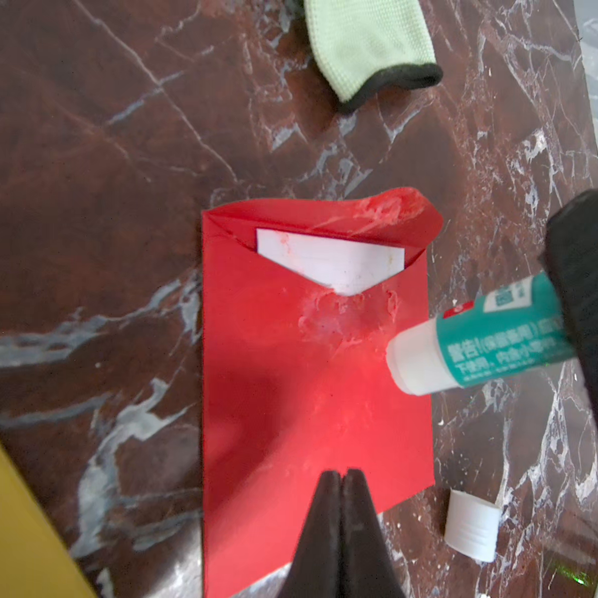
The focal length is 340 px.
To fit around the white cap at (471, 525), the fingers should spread 2.4 cm.
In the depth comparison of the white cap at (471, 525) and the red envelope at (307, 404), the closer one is the red envelope.
